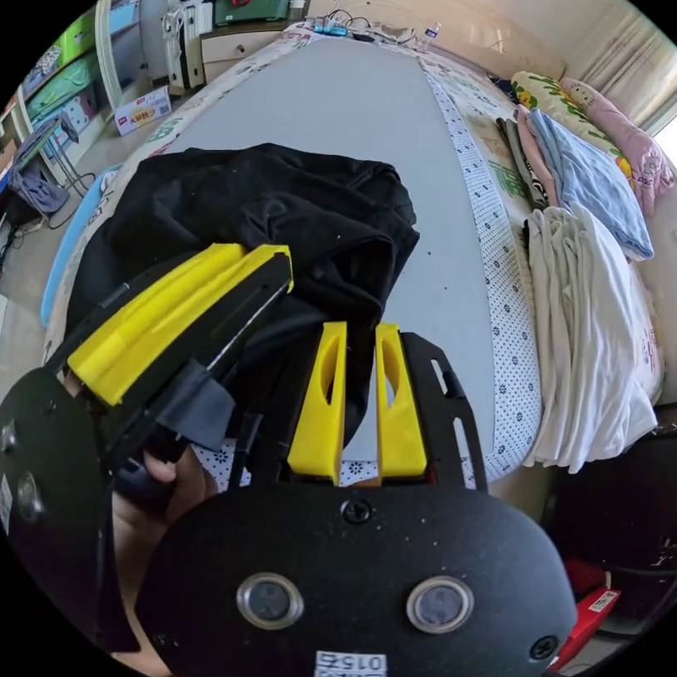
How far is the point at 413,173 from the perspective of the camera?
0.371m

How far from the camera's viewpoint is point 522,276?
370mm

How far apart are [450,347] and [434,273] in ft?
0.363

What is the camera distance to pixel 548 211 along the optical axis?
0.357m

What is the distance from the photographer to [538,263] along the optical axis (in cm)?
36.4

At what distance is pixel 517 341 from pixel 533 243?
0.246 m

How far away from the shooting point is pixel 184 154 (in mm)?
254

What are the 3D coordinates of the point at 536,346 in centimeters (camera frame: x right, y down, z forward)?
(37.1, 1.8, 34.5)

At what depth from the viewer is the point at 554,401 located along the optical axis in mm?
299

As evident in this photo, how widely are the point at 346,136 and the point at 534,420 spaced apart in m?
0.639

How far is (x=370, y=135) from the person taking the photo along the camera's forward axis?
1.265ft

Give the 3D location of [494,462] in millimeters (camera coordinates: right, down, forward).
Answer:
(229, 189, 276)

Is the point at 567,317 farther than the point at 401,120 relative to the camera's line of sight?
No

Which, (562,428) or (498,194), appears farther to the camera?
(498,194)

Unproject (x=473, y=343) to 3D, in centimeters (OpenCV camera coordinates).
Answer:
(19.3, 0.8, 30.2)

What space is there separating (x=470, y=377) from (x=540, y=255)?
13.45 inches

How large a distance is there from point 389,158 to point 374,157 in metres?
0.030

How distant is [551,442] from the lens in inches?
10.75

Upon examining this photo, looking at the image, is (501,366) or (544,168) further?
(544,168)

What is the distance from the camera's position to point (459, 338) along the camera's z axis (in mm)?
299

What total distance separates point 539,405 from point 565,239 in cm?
34.6
